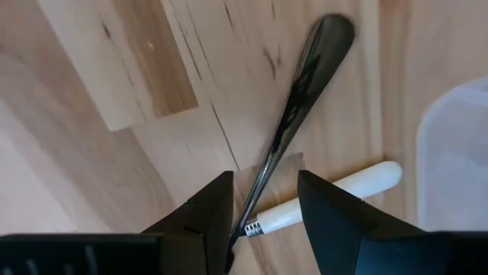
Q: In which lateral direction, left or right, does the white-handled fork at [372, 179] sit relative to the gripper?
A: Going by the photo, right.
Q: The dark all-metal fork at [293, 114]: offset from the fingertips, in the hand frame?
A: The move is 1.2 centimetres to the right, 2.7 centimetres up and 1.7 centimetres forward.
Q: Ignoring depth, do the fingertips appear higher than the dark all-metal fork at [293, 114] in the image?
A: No.
